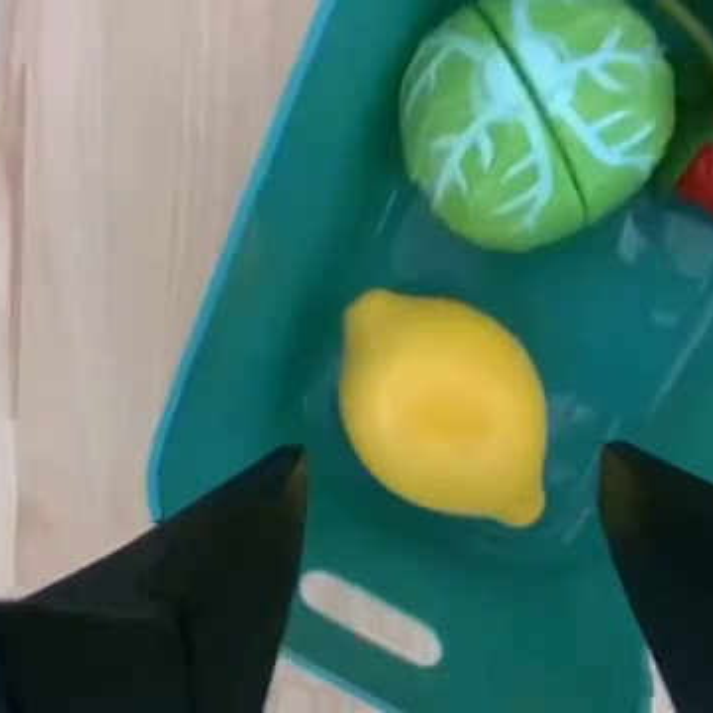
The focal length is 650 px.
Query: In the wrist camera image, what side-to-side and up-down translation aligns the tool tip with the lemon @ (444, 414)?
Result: Left 0 mm, up 3 mm
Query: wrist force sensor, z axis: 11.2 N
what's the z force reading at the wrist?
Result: The wrist z force reads 11.2 N.
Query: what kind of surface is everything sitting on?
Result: It's a light wood-grain surface.
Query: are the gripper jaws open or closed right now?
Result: The jaws are open, one on each side of the view.
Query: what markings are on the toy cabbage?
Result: It has pale, branching vein-like lines on its green surface.
